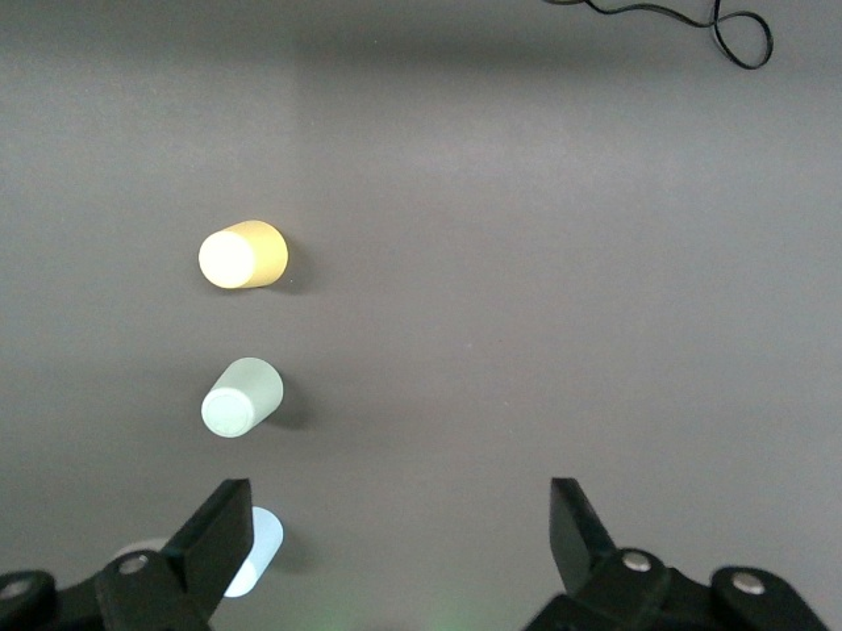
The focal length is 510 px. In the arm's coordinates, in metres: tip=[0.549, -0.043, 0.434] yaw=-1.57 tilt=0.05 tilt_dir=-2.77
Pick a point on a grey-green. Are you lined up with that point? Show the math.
Grey-green: at (242, 396)
Going straight down, the gripper lands at: (405, 308)
Error right in the image ~ -0.172 m
Error up in the image ~ -0.079 m
Image right, in the arm's axes = (cos(yaw), sin(yaw)) = (cos(-1.57), sin(-1.57)) = (0.001, -1.000)
Image up, in the arm's axes = (-sin(yaw), cos(yaw)) = (1.000, 0.001)
Move = error right * image right + error up * image up = -0.172 * (0.001, -1.000) + (-0.079) * (1.000, 0.001) = (-0.079, 0.172) m
Target = tip + move = (0.549, -0.043) + (-0.079, 0.172) = (0.470, 0.129) m
Length of the move = sqrt((-0.079)**2 + 0.172**2) = 0.189 m
Lined up (within 0.02 m)? 0.189 >= 0.02, so no
